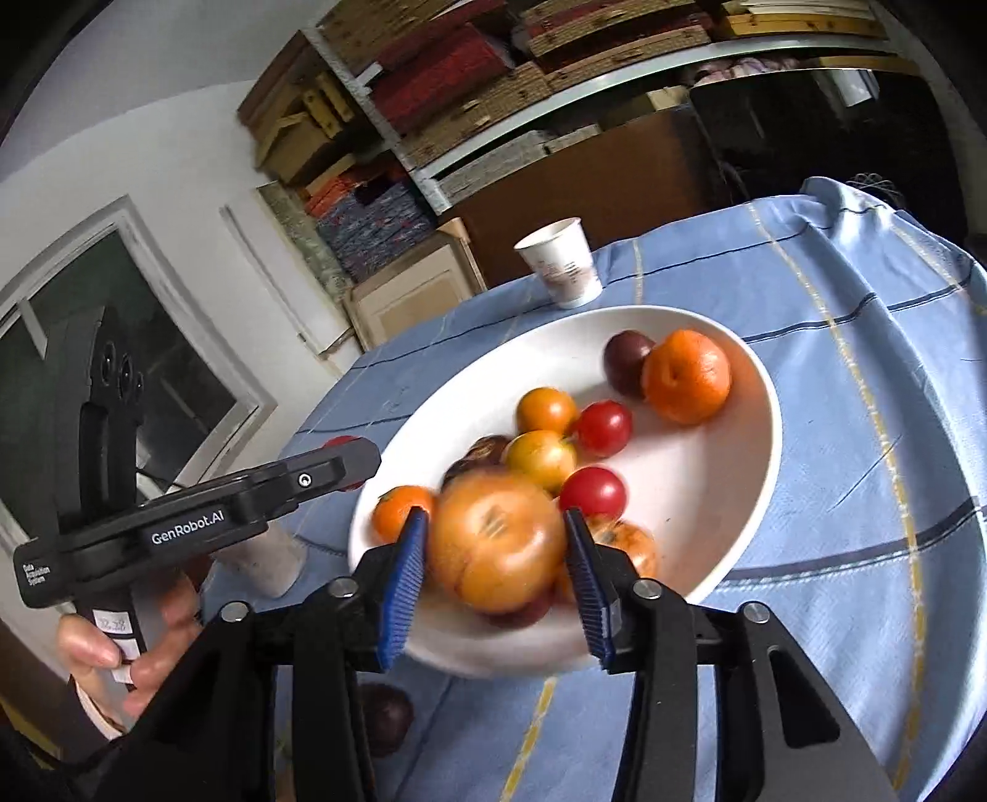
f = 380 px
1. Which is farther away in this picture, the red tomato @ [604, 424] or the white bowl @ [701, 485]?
the red tomato
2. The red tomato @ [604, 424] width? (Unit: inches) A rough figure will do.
1 inch
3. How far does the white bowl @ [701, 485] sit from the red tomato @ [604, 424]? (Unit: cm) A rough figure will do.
6 centimetres
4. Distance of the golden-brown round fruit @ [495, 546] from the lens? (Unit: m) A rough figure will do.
0.10 metres
